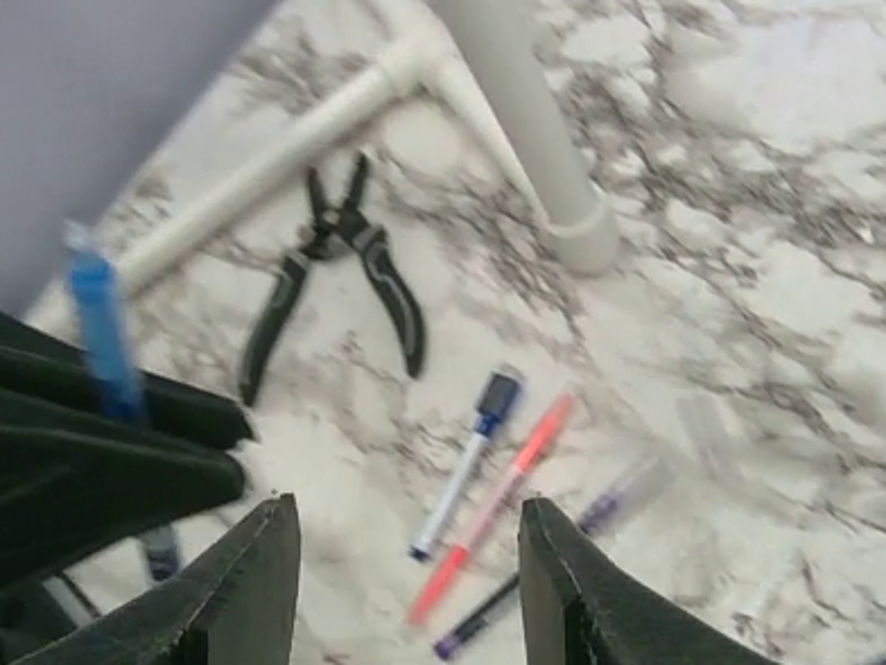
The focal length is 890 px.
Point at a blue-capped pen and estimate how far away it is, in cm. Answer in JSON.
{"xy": [502, 392], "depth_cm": 45.7}
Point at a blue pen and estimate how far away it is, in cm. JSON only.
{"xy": [89, 274], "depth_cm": 16.2}
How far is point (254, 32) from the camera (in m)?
0.716
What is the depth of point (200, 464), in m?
0.191
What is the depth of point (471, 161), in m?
0.537
